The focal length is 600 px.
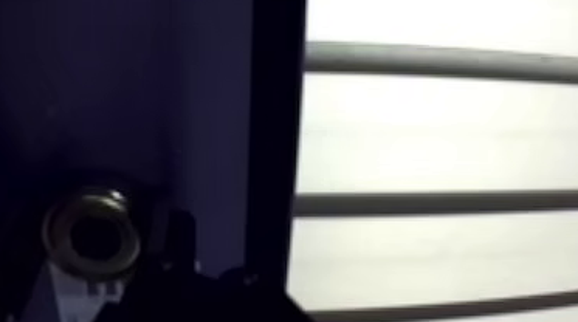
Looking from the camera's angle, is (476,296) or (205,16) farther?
(476,296)

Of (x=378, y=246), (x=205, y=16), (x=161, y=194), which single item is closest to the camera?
(x=205, y=16)

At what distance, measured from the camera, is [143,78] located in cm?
16.1

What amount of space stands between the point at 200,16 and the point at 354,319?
5.13 inches

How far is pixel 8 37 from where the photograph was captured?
0.491ft

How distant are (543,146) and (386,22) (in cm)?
7.6

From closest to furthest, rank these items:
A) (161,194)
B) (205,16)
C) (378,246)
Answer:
(205,16), (161,194), (378,246)

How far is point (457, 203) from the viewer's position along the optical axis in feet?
0.673

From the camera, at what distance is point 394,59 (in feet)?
0.586

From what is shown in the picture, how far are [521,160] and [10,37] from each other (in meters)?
0.170

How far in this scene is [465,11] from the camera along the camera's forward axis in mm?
171

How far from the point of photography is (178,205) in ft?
0.589

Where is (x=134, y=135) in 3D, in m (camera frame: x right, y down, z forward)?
(-0.045, -0.007, 0.169)

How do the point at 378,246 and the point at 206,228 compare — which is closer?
the point at 206,228

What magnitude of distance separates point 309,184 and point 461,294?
0.082 metres

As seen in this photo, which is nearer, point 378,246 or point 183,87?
point 183,87

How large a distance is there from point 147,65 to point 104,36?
0.048ft

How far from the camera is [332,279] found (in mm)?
210

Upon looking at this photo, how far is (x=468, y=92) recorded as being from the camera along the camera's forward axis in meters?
0.184

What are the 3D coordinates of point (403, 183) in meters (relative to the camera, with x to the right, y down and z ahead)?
(0.038, 0.007, 0.195)

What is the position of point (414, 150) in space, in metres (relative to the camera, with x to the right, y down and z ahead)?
(0.041, -0.003, 0.191)

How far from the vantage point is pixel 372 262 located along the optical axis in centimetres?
20.9

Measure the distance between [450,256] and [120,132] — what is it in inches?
4.94
